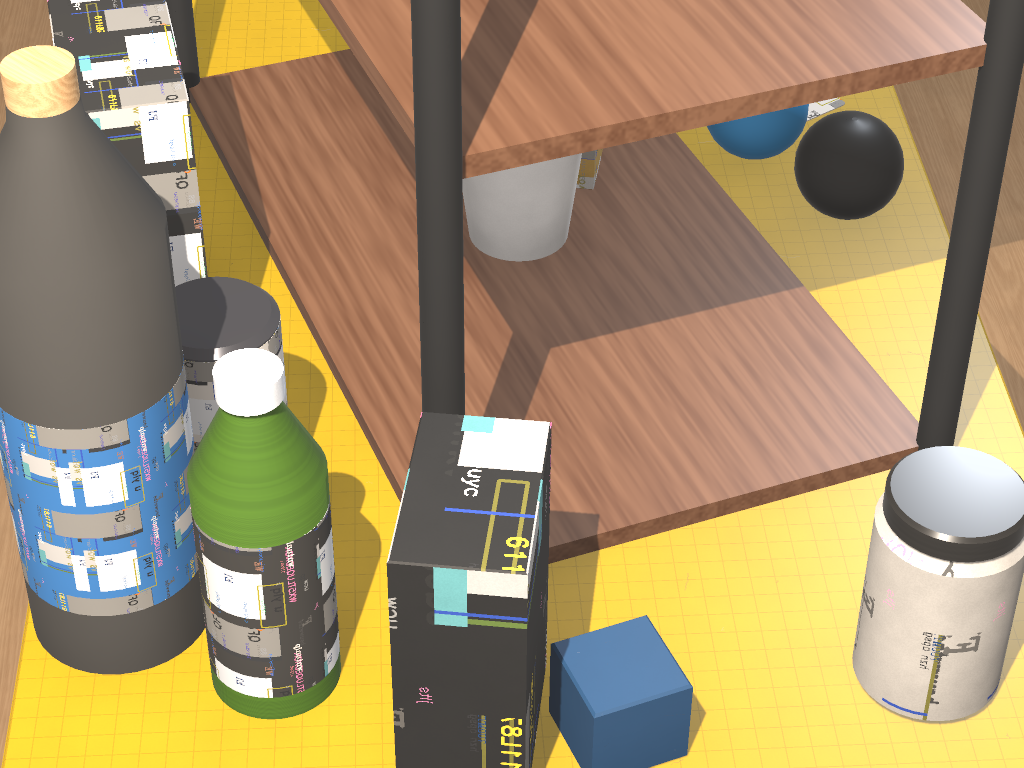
[request] How far off is the box seen at column 470, row 593 from whoever took this picture in centimeters? A rough figure will do.
[reply] 86 cm.
[request] Looking at this photo, what's the depth of the ball seen at column 849, row 165 in centimeters? A rough figure will do.
[reply] 126 cm.
[request] Less than 200 cm between the lens and the bottle seen at column 264, row 545? Answer yes or no.
[reply] Yes.
[request] What is the distance between the camera and point column 143, row 476 in centimeters? A rough figure will do.
[reply] 95 cm.
[request] Give me the range from the camera to point column 870, row 199. In centimeters, please. A rough figure will do.
[reply] 127 cm.
[request] distance from camera to point column 650, row 454 in centimeters? A rough figure will do.
[reply] 112 cm.
[request] Guess how far point column 806, row 407 is from the lens. In centimeters, please. A rough figure will do.
[reply] 115 cm.
[request] From where this photo was taken, how far away is point column 511, row 257 in centimeters? A rough figure will do.
[reply] 125 cm.
